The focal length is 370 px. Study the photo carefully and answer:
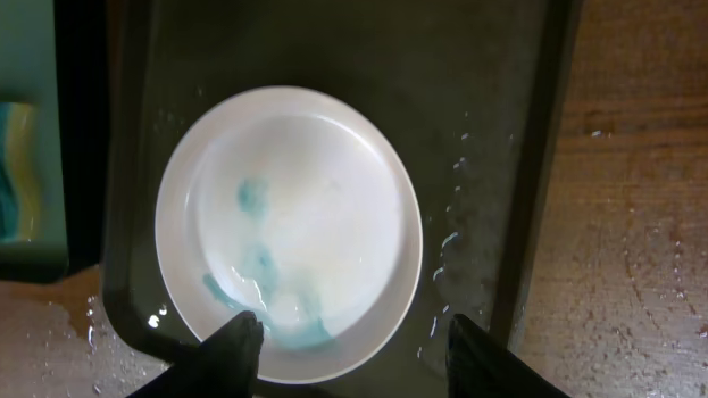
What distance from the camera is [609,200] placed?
19.7cm

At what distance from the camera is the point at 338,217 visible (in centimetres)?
24.0

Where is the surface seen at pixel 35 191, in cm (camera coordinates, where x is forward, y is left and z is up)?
(30.5, 26.8, 0.6)

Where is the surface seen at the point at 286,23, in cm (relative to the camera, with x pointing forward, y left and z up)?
(25.0, 4.6, 12.0)

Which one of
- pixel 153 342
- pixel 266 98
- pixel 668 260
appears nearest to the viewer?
pixel 668 260

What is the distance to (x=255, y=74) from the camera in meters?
0.258

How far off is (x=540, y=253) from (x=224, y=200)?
209 mm

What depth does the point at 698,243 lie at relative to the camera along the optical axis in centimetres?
18.7

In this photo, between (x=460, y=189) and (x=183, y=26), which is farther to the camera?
(x=183, y=26)

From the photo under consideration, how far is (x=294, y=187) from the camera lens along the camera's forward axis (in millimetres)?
249

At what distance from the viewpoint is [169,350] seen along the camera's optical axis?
279mm

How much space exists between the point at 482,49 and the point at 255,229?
0.610 feet

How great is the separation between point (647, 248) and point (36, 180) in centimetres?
43.8

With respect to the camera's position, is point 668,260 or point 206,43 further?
point 206,43

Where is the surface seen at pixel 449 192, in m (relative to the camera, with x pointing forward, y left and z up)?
(0.221, -0.057, 0.004)

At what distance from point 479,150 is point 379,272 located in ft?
0.313

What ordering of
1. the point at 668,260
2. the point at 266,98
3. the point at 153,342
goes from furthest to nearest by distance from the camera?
the point at 153,342, the point at 266,98, the point at 668,260

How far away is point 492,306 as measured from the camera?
0.215 m

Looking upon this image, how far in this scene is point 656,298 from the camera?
7.57 inches

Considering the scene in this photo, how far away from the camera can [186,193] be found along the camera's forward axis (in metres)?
0.273

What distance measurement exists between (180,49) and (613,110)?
0.289 m

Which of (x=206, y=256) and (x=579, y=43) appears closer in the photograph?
(x=579, y=43)

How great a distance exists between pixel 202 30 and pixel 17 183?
0.665ft
